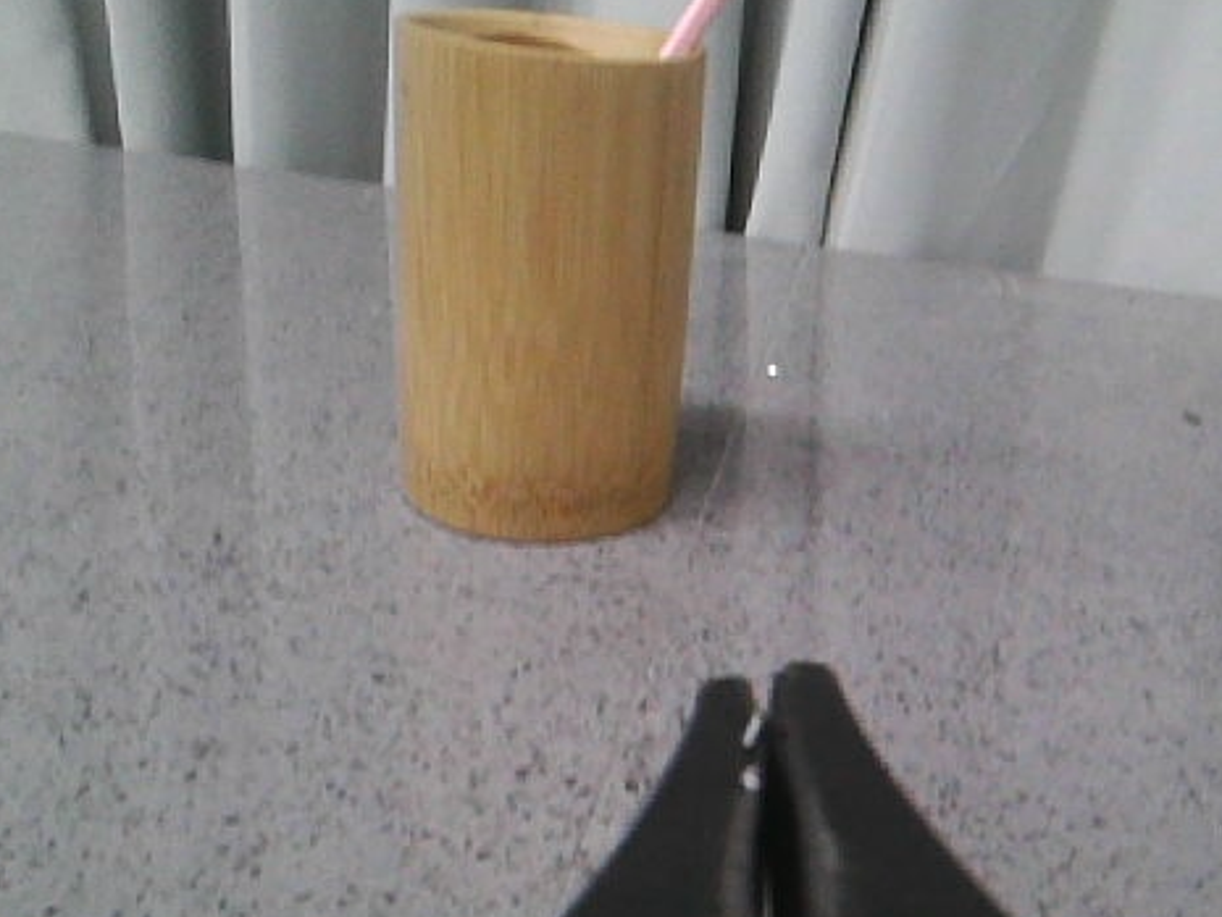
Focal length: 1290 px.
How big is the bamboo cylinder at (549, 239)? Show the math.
True span ≈ 15.0 cm
Endpoints: (549, 17), (549, 539)
Span in the image = 539 - 17 = 522 px
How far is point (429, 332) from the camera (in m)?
0.334
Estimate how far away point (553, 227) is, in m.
0.312
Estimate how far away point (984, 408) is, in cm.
48.6
